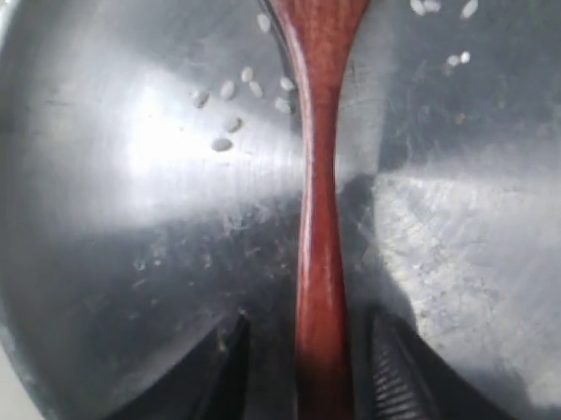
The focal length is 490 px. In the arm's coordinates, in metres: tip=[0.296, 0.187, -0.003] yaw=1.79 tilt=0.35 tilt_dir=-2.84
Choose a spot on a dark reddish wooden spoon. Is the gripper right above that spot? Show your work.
Dark reddish wooden spoon: pixel (318, 27)
Spot straight below the gripper: (313, 347)
Gap right in the image ≈ 0.000 m
Gap up in the image ≈ 0.077 m
Image right, in the arm's axes = (cos(yaw), sin(yaw)) = (cos(1.79), sin(1.79)) = (-0.217, 0.976)
Image up, in the arm's axes = (-sin(yaw), cos(yaw)) = (-0.976, -0.217)
Move = gap right × image right + gap up × image up = 0.000 × (-0.217, 0.976) + 0.077 × (-0.976, -0.217) = (-0.075, -0.017) m
Goal = tip + move = (0.296, 0.187) + (-0.075, -0.017) = (0.221, 0.170) m
Length of the move = √((-0.075)² + (-0.017)²) = 0.077 m
Lined up (within 0.02 m)? 0.077 ≥ 0.02, so no
